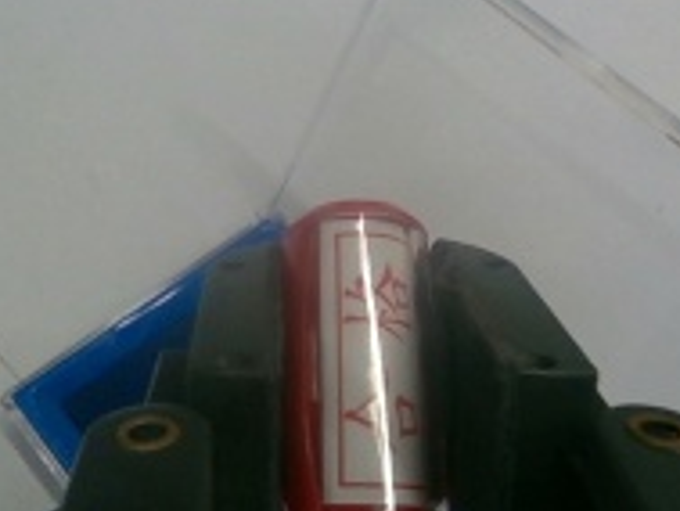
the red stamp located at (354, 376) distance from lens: 3.5 inches.
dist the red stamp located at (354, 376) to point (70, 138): 7.1 inches.
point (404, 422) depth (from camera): 3.5 inches.
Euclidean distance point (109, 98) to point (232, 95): 1.6 inches.
